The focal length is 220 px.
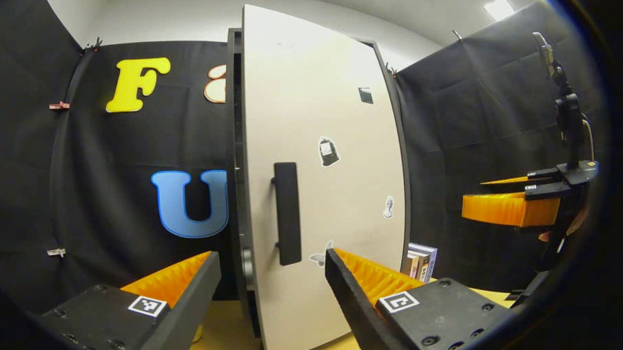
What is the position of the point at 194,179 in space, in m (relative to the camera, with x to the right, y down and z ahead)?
(-0.442, 0.029, 0.758)

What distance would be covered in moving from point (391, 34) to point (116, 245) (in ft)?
8.71

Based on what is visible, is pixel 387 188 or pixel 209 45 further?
pixel 209 45

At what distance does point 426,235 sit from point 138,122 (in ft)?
5.12

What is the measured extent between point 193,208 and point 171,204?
9.0cm

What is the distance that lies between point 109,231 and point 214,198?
1.657 feet

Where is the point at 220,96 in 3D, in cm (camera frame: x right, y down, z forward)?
(-39.1, -38.9, 85.1)

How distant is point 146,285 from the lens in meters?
0.08

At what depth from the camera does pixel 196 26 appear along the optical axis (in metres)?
0.86

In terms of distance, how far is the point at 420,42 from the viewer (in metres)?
1.86

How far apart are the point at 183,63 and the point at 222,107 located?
33.8cm

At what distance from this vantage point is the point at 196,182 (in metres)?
0.76

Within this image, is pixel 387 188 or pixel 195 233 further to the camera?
pixel 195 233

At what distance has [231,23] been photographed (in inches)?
38.06

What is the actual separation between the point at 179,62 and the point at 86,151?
65.1 cm

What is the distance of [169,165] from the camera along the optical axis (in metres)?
0.72

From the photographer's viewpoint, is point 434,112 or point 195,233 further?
point 434,112

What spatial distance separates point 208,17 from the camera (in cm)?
90.6

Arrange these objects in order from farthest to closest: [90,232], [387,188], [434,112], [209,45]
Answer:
[434,112], [209,45], [90,232], [387,188]

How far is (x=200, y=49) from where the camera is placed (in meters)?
0.82

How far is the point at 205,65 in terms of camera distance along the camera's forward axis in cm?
82.9

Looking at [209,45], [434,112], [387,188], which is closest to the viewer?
[387,188]

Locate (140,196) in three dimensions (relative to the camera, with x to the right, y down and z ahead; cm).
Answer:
(-64.7, 12.1, 66.6)
